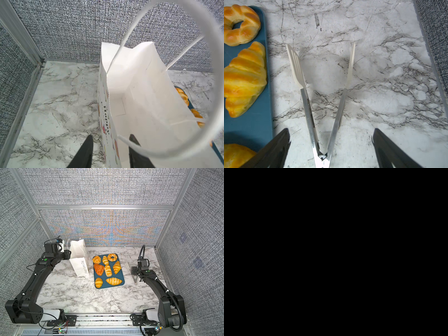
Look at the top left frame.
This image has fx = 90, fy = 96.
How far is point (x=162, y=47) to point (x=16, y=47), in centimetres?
64.6cm
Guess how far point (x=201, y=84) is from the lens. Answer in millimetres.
525mm
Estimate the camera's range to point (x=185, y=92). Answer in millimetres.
453mm
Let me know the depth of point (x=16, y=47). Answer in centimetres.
37.2cm
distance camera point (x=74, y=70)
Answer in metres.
0.451m
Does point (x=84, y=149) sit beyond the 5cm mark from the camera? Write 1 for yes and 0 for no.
1
